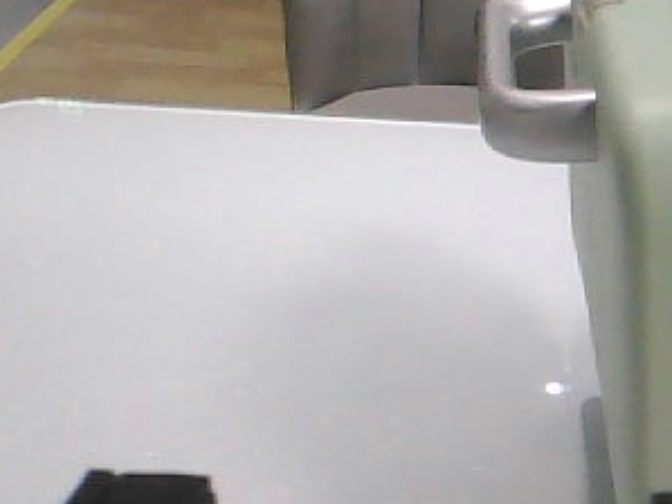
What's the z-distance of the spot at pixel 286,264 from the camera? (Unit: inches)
27.6 inches
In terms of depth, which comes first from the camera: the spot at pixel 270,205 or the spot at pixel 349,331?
the spot at pixel 349,331
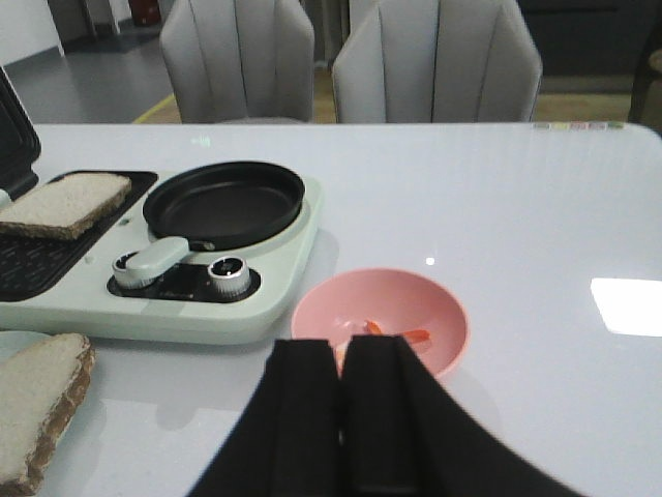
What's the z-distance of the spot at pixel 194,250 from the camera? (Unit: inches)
18.7 inches
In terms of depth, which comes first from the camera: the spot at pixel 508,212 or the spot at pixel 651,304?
the spot at pixel 651,304
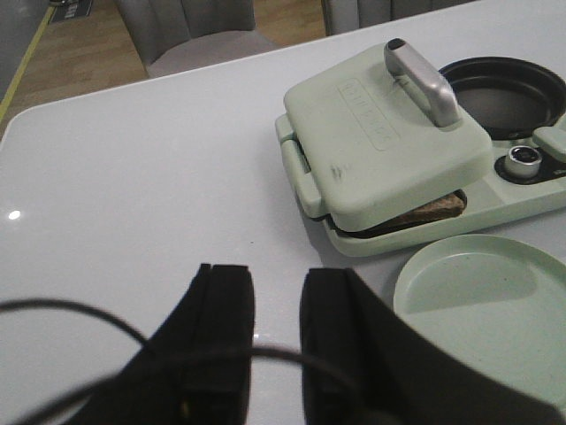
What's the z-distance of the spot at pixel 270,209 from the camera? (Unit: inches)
22.3 inches
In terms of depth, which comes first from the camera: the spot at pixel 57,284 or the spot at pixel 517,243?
the spot at pixel 517,243
